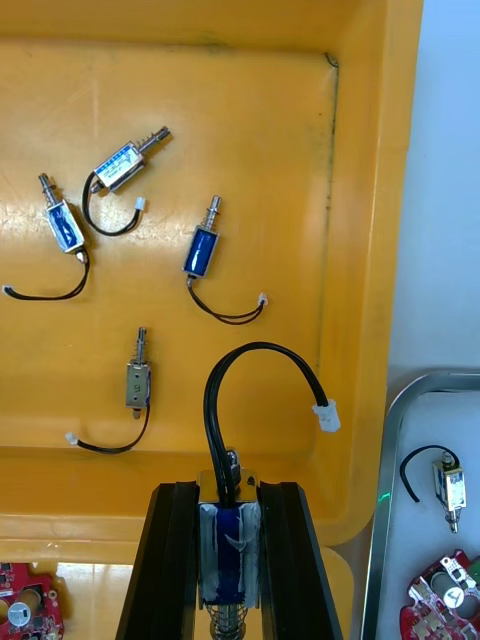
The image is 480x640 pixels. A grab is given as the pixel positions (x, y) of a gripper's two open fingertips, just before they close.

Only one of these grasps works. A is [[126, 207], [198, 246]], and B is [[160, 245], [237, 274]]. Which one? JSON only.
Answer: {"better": "B", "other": "finger_hits_object"}

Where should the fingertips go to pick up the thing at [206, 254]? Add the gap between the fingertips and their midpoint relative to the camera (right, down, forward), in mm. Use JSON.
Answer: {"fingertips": [[179, 227], [234, 247]], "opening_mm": 37, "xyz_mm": [-15, -47, 254]}

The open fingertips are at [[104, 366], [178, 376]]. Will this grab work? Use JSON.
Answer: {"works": true}

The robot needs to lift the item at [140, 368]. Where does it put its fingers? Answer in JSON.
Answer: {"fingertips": [[112, 367], [167, 368]]}

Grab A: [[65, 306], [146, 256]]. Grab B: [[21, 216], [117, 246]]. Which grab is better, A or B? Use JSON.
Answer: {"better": "B", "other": "misses"}

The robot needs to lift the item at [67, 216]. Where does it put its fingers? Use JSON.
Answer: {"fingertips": [[38, 230], [91, 206]]}

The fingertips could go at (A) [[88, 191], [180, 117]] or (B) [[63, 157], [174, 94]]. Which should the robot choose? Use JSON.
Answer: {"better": "A", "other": "misses"}

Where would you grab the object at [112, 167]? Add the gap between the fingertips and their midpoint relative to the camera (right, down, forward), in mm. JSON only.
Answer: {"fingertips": [[118, 134], [154, 180]], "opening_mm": 36, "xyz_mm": [-59, -96, 247]}

